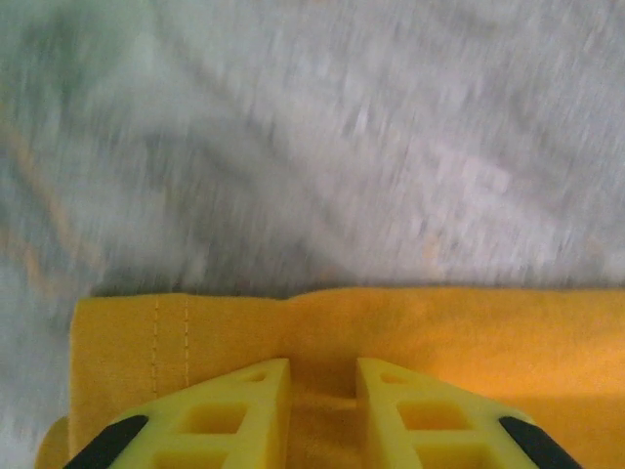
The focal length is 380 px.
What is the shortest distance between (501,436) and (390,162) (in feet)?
0.203

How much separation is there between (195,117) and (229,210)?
0.021m

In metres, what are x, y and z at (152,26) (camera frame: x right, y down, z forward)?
(-0.034, -0.043, 0.078)

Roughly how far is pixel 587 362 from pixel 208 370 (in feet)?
0.340

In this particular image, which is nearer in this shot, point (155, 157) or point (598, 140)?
point (155, 157)

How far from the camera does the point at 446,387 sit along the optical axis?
0.240 ft

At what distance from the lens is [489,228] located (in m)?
0.105

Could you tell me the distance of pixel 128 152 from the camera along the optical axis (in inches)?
3.18

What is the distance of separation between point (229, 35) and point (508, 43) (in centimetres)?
7.0

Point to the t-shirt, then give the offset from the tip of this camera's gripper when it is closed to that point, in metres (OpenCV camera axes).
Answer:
(469, 333), offset (0.038, -0.010, 0.005)

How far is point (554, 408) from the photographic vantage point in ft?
0.354

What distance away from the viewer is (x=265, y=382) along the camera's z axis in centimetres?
7.7

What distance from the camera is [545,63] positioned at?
0.329ft

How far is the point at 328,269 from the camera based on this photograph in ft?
0.314

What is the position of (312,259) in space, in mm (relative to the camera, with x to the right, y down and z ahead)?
(-1, 6, 94)

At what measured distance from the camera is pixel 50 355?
84 millimetres

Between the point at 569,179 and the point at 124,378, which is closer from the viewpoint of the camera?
the point at 124,378

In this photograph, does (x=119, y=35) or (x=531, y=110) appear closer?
(x=119, y=35)
